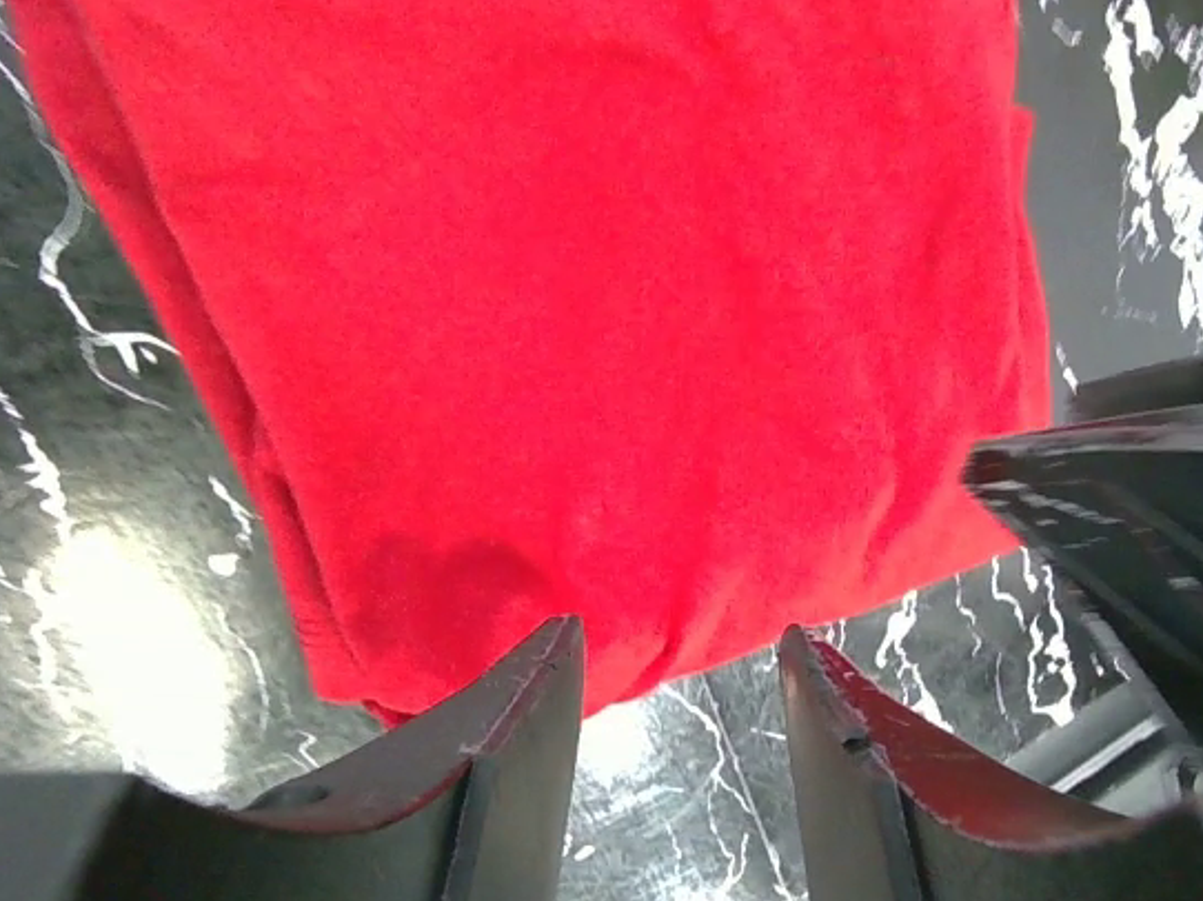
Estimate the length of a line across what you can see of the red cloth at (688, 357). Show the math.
Physical size ≈ 26.5 cm
Endpoints: (183, 357), (1046, 357)
Size in the image = 1046 - 183 = 863 px
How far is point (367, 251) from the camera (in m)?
0.21
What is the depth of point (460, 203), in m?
0.21
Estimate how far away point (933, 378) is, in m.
0.27
